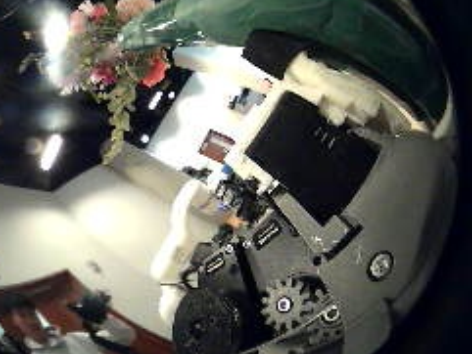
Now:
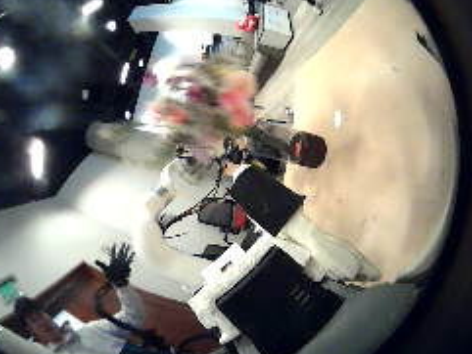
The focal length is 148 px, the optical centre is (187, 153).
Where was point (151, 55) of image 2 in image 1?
[182, 90]
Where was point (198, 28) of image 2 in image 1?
[229, 77]
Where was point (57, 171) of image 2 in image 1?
[65, 169]
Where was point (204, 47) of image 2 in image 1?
[232, 97]
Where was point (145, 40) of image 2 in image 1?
[181, 75]
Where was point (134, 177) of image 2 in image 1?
[134, 200]
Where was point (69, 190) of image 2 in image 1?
[68, 192]
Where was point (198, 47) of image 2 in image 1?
[226, 96]
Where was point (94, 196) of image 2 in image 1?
[92, 207]
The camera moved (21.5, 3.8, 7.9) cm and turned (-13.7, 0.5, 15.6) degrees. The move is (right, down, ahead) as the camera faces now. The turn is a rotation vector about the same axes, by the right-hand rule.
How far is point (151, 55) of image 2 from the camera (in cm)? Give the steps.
Match in image 1: (182, 90)
Lens distortion: too large to triangulate
Depth ≈ 431.3 cm
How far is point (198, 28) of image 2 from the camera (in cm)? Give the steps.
Match in image 1: (229, 77)
Lens distortion: too large to triangulate
Depth ≈ 301.2 cm
